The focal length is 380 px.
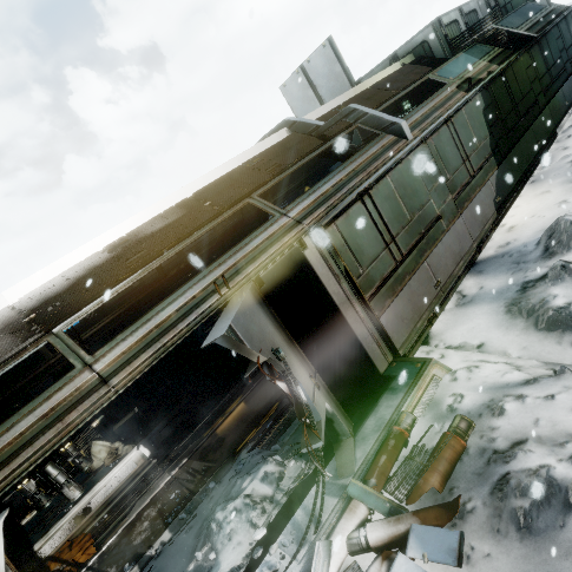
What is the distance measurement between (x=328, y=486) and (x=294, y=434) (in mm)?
1492

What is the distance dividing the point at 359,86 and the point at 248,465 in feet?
36.0

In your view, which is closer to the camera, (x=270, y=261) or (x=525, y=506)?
(x=525, y=506)

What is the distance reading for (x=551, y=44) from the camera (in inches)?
509

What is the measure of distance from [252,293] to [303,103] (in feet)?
50.7

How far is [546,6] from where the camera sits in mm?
12722

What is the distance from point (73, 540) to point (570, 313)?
35.3 feet

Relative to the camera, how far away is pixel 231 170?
27.8 feet

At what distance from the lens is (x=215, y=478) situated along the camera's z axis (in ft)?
23.9

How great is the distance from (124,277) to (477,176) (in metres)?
7.90

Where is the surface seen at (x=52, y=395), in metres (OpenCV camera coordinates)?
(-2.52, 1.19, 4.08)

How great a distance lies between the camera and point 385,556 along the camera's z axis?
3743 mm

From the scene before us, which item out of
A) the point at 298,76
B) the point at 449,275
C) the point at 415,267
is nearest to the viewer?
the point at 415,267

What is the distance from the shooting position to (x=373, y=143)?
7862mm

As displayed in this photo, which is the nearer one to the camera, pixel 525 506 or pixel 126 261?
pixel 525 506

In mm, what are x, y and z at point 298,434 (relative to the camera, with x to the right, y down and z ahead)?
(221, 2515, 6246)

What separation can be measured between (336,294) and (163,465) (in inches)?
254

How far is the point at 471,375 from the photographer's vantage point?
213 inches

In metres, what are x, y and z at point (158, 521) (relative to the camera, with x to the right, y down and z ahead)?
(-2.49, 4.62, 7.21)

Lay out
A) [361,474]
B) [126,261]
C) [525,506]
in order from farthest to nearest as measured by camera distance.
[126,261] > [361,474] > [525,506]

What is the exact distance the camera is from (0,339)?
5.33 meters

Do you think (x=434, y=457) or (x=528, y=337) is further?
(x=528, y=337)

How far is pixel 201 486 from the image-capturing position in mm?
7407
